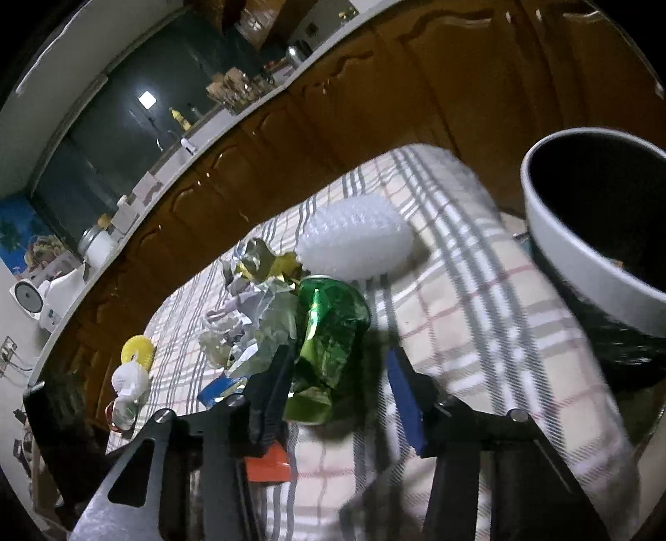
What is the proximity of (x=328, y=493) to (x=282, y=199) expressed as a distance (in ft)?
5.130

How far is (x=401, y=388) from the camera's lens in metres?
0.094

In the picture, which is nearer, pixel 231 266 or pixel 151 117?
pixel 231 266

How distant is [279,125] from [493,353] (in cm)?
158.1

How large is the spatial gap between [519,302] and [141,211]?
2207mm

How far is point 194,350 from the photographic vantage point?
1.092 ft

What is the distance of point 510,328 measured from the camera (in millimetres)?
111

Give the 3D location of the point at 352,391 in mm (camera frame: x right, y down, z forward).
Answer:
(8, 66, 152)

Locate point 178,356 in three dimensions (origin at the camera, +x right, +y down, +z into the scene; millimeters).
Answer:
(-266, 117, 357)

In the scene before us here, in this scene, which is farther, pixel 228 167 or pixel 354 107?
pixel 228 167

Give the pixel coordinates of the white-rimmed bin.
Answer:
(591, 250)

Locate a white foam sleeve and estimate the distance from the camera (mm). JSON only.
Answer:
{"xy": [358, 241], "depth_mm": 175}

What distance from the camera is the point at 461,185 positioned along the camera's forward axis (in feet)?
0.659

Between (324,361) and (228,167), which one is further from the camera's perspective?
(228,167)

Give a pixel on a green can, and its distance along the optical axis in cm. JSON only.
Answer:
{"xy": [329, 329], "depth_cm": 13.3}

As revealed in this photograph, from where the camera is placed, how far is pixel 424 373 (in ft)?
0.439

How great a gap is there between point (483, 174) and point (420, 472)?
0.866 meters

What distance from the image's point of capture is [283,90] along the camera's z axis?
46.46 inches

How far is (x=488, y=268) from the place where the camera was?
135 mm

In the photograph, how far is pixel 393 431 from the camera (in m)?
0.120
